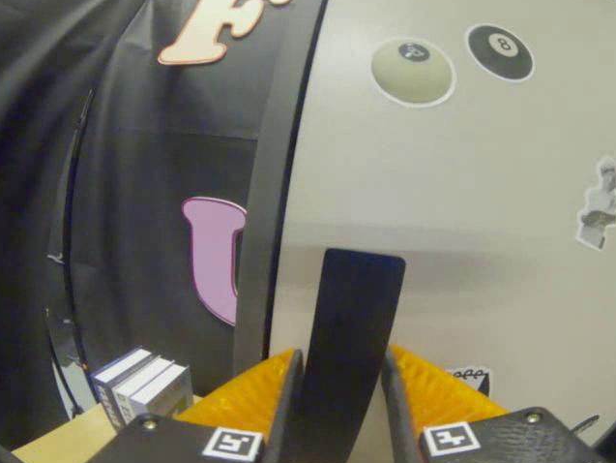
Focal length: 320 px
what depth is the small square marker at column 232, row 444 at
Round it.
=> around 6 centimetres
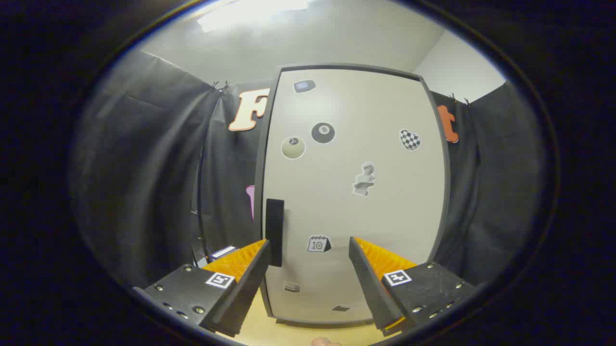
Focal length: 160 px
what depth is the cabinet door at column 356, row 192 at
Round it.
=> around 23 centimetres
